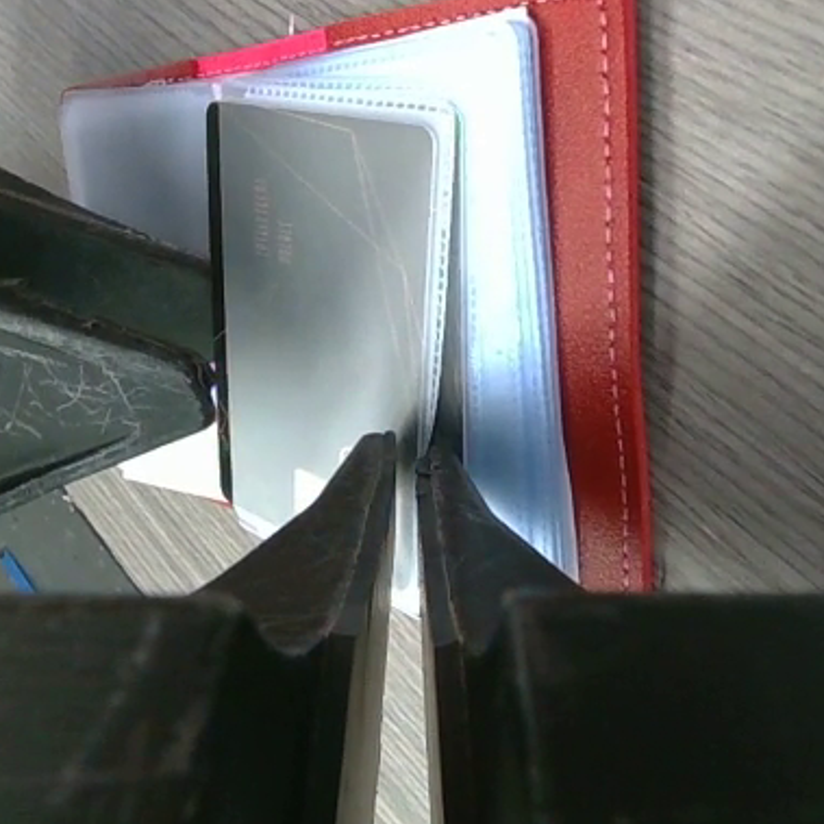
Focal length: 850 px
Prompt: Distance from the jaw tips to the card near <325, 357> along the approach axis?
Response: approximately 1.8 centimeters

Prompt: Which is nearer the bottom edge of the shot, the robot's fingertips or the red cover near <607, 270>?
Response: the robot's fingertips

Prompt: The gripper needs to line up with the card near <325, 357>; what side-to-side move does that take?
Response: left: 1.4 centimeters

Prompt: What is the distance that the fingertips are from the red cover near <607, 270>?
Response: approximately 5.0 centimeters

